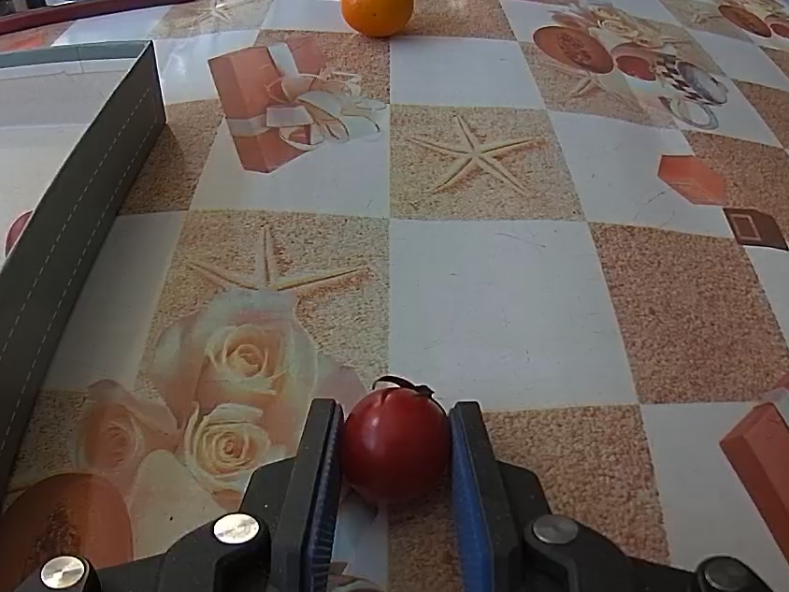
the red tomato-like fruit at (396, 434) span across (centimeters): 2.1
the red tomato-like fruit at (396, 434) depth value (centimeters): 10.6
